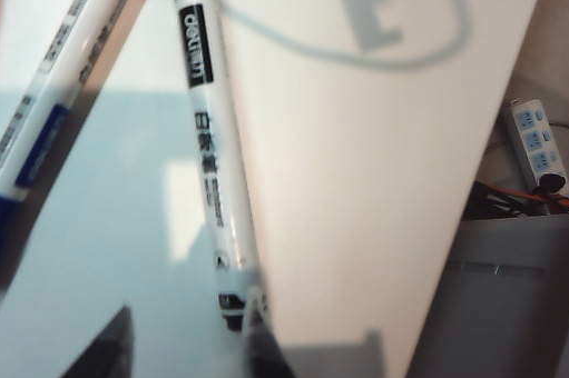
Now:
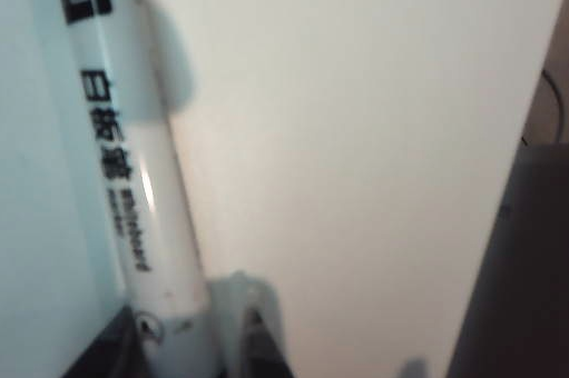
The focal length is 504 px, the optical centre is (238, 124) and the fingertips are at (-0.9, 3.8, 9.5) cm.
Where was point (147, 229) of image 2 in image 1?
[224, 202]
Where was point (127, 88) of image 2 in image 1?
[218, 123]
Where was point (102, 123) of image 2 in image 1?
[204, 141]
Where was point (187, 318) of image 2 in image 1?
[243, 257]
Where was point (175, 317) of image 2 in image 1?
[236, 255]
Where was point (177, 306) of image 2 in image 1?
[238, 248]
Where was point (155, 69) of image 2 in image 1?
[234, 114]
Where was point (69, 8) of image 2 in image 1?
[191, 79]
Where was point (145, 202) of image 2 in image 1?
[224, 187]
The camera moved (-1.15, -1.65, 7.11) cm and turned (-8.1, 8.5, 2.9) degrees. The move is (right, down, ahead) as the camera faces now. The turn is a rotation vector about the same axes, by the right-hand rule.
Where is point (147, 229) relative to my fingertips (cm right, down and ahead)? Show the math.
Same point in image 1: (224, 202)
Lens distortion: small
Corrected for the turn = (224, 202) rotated by (8.1, -8.5, -2.9) degrees = (151, 133)
Disparity in y = 133 - 229 = -96 px
Pixels from centre = 133 - 124 = 9 px
Depth = (focal length * move down - pixels from centre * move ahead) / disparity = (504 * (-1.65) - 9 * 7.11) / (-96) = (-831.6 - 63.99) / (-96) = -895.59 / (-96) = 9.3 cm
Right of the camera = (x - centre x) * depth / focal length = (147 - 238) * 9.3 / 504 = -1.7 cm
Down from the camera = (y - centre y) * depth / focal length = (229 - 124) * 9.3 / 504 = 1.9 cm
From the fingertips = (right, down, depth) - fingertips = (-1.7, 1.9, 9.3) - (-0.9, 3.8, 9.5) = (-0.8, -1.9, -0.2) cm
Between the fingers? maybe
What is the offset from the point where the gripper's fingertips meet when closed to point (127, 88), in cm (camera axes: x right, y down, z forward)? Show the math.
Same point in image 1: (218, 123)
Lens distortion: small
Corrected for the turn = (218, 123) rotated by (8.1, -8.5, -2.9) degrees = (140, 53)
Disparity in y = 53 - 88 = -35 px
Pixels from centre = 53 - 124 = -71 px
Depth = (focal length * move down - pixels from centre * move ahead) / disparity = (504 * (-1.65) - (-71) * 7.11) / (-35) = (-831.6 - (-504.81)) / (-35) = -326.79 / (-35) = 9.3 cm
Right of the camera = (x - centre x) * depth / focal length = (127 - 238) * 9.3 / 504 = -2.0 cm
Down from the camera = (y - centre y) * depth / focal length = (88 - 124) * 9.3 / 504 = -0.7 cm
From the fingertips = (right, down, depth) - fingertips = (-2.0, -0.7, 9.3) - (-0.9, 3.8, 9.5) = (-1.1, -4.5, -0.2) cm
Between the fingers? no
